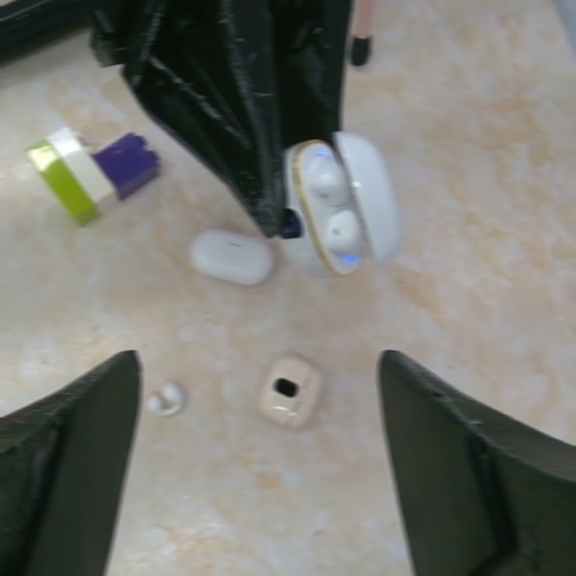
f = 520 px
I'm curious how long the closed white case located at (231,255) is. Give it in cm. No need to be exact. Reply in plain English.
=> Somewhere around 7 cm.
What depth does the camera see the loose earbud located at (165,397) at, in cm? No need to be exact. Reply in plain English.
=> About 40 cm from the camera.
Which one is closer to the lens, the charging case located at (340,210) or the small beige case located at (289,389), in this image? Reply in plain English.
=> Looks like the charging case.
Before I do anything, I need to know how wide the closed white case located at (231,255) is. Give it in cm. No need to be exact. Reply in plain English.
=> Around 4 cm, I'd say.
